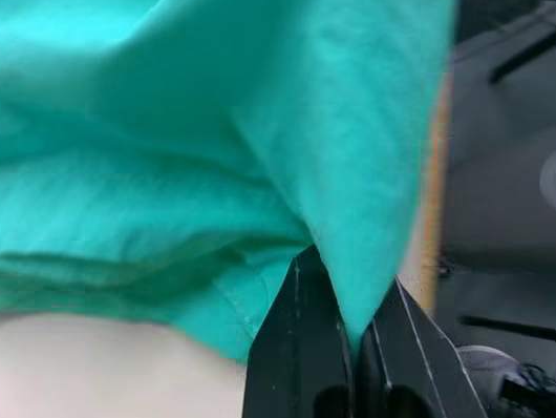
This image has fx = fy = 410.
Query: Depth-wise, the spot at pixel (14, 274) or the spot at pixel (372, 169): which comes first? Use a full sentence.
Result: Comparing the spot at pixel (14, 274) and the spot at pixel (372, 169), the smaller distance from the camera belongs to the spot at pixel (372, 169).
Query: The spot at pixel (304, 339) or the spot at pixel (102, 190), farther from camera? Use a full sentence.
Result: When the spot at pixel (304, 339) and the spot at pixel (102, 190) are compared by camera distance, the farther is the spot at pixel (102, 190).
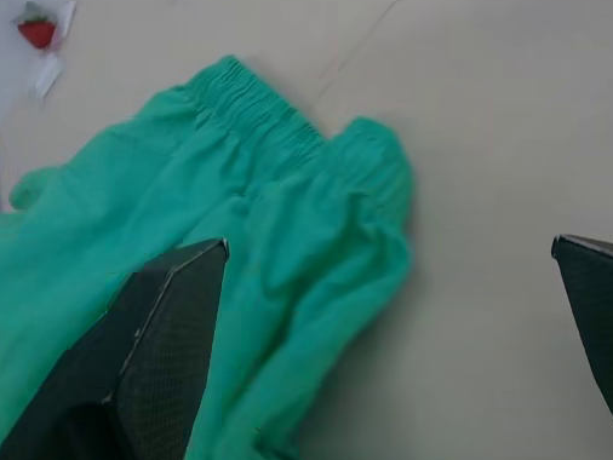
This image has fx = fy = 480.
Query: Depth-wise, the spot at pixel (187, 343) or the spot at pixel (57, 10): which comes first? Use a full sentence.
Result: Comparing the spot at pixel (187, 343) and the spot at pixel (57, 10), the smaller distance from the camera belongs to the spot at pixel (187, 343).
Query: The spot at pixel (143, 431) or the spot at pixel (227, 202), farther from camera? Use a full sentence.
Result: When the spot at pixel (143, 431) and the spot at pixel (227, 202) are compared by camera distance, the farther is the spot at pixel (227, 202).
